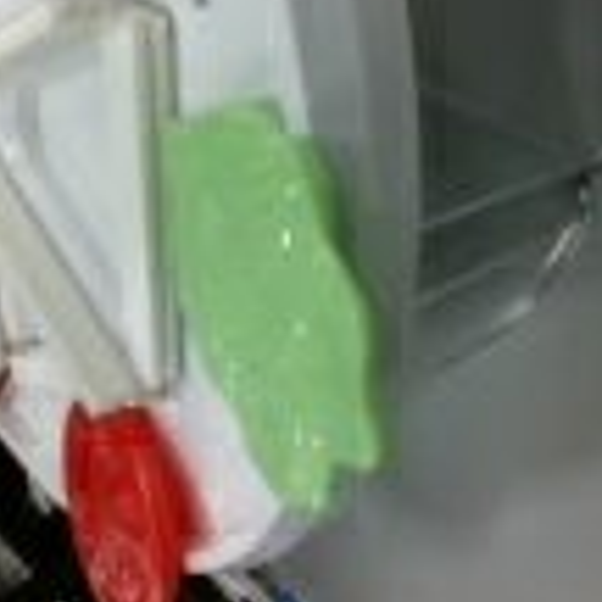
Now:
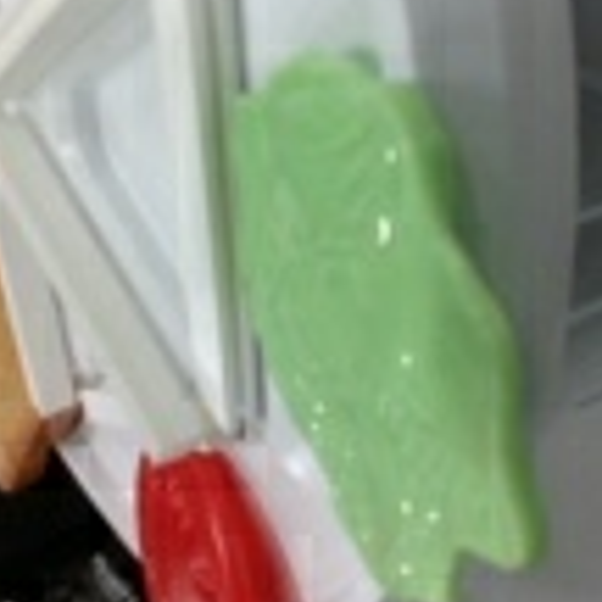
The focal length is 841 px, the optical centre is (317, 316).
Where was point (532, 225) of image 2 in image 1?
[388, 236]
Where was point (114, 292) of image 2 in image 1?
[54, 271]
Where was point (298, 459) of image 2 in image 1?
[211, 411]
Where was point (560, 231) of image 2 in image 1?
[407, 240]
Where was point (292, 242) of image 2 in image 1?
[215, 239]
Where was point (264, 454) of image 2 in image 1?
[182, 407]
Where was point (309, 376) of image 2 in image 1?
[225, 342]
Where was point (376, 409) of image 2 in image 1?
[277, 366]
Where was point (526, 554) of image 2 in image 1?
[376, 458]
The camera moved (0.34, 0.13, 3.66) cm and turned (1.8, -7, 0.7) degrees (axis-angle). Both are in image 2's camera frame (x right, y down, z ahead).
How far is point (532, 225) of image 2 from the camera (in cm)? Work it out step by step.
Same point in image 1: (388, 236)
Lens distortion: small
With the camera's turn undone = (388, 236) rotated by (-1.8, 7, -0.7) degrees = (492, 260)
Shift in x = 492 - 532 = -40 px
Pixels from centre = 492 - 317 = 175 px
Depth = (focal length * move right - pixels from centre * move ahead) / shift = (841 * 0.34 - 175 * 3.66) / (-40) = (285.94 - 640.5) / (-40) = -354.56 / (-40) = 8.9 cm
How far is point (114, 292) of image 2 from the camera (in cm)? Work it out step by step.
Same point in image 1: (54, 271)
Lens distortion: small
With the camera's turn undone = (54, 271) rotated by (-1.8, 7, -0.7) degrees = (163, 301)
Shift in x = 163 - 114 = 49 px
Pixels from centre = 163 - 317 = -154 px
Depth = (focal length * move right - pixels from centre * move ahead) / shift = (841 * 0.34 - (-154) * 3.66) / 49 = (285.94 - (-563.64)) / 49 = 849.58 / 49 = 17.3 cm
